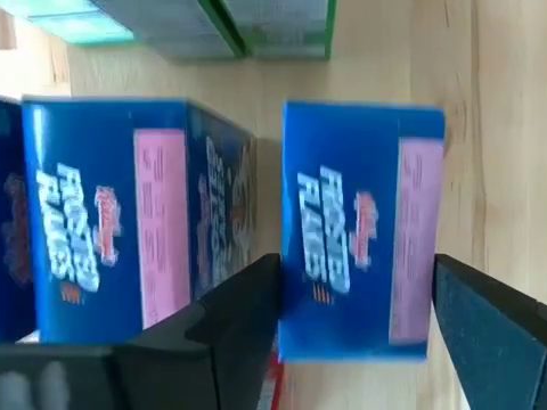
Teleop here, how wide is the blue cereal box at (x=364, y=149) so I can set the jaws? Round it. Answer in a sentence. The blue cereal box at (x=364, y=149) is roughly 4 centimetres across.
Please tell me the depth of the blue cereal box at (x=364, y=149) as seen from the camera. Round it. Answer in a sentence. In this image, the depth of the blue cereal box at (x=364, y=149) is roughly 9 centimetres.
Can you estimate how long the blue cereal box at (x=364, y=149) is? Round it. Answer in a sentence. In real life, the blue cereal box at (x=364, y=149) is about 7 centimetres long.
